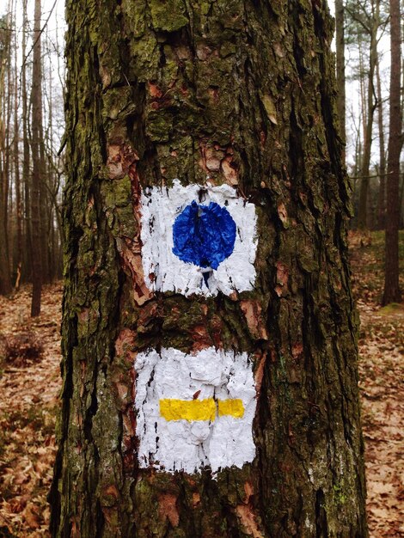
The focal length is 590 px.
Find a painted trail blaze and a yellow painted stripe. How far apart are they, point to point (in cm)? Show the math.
Painted trail blaze: at (198, 240), depth ~ 60.2 cm
Yellow painted stripe: at (199, 409), depth ~ 60.2 cm
Gap across the image ~ 17.3 cm
Depth gap = 60.2 - 60.2 = 0.0 cm
Total distance = sqrt(gap across the image**2 + depth gap**2) = sqrt(17.3**2 + 0.0**2) = 17.3 cm
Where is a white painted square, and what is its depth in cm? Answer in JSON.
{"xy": [187, 388], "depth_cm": 60.1}
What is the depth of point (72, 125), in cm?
66.1
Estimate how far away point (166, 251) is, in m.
0.60
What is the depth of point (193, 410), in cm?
60.1
